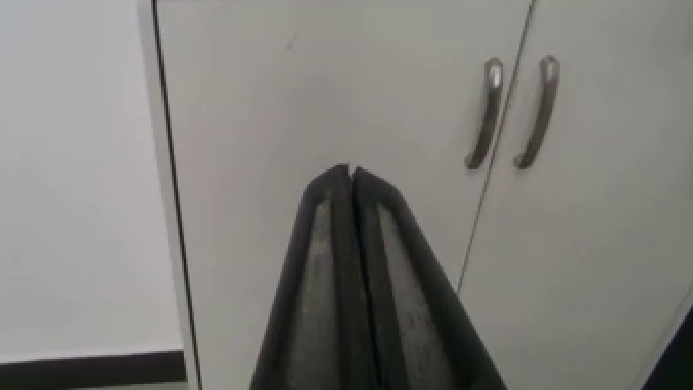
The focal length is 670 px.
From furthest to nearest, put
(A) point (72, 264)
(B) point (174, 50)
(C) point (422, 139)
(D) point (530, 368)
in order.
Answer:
(A) point (72, 264), (D) point (530, 368), (C) point (422, 139), (B) point (174, 50)

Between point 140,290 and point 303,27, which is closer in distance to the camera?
point 303,27

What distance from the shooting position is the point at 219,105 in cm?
43.0

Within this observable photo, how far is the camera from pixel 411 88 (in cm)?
45.9

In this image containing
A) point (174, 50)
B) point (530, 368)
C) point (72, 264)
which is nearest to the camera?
point (174, 50)

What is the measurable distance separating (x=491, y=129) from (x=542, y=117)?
0.037 m

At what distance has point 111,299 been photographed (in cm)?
90.7

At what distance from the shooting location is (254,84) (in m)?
0.428

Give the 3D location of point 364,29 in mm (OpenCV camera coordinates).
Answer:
(10, -102, 423)

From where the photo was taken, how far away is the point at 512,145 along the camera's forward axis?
0.510 m

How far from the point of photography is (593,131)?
1.694 ft

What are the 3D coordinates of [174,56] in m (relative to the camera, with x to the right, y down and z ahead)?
(-0.104, -0.084, 0.402)

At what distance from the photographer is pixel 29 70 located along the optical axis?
68.4 centimetres

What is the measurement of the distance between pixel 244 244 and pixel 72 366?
1.986 ft

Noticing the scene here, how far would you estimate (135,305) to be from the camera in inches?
36.35

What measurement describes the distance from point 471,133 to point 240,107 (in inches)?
6.67

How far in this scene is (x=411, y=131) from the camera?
1.581 feet

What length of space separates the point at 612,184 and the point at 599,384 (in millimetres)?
297

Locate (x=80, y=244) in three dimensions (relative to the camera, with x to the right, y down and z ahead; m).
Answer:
(-0.341, 0.063, 0.837)

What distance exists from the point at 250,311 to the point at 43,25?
0.362m

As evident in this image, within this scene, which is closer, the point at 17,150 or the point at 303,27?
the point at 303,27

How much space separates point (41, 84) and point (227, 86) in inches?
14.62

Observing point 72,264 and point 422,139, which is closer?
point 422,139
